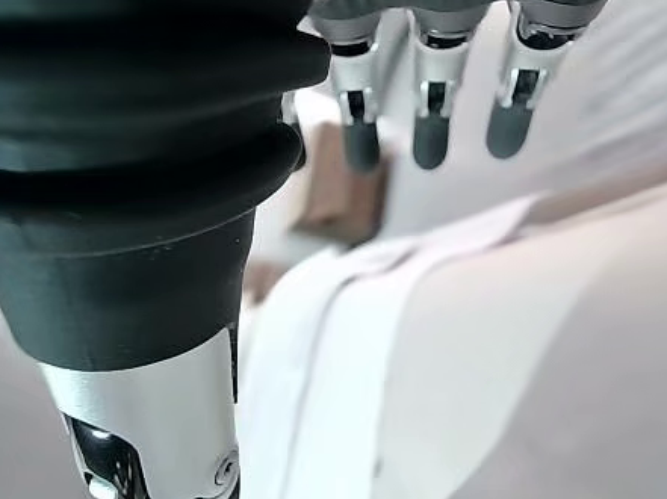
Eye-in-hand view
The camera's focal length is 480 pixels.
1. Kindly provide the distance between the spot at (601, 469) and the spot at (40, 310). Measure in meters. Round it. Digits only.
0.33
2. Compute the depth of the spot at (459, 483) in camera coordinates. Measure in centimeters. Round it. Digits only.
39
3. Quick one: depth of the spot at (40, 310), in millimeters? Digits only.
74
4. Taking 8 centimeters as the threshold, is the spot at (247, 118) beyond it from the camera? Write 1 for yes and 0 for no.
0
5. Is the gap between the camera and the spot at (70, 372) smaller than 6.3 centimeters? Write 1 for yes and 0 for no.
0
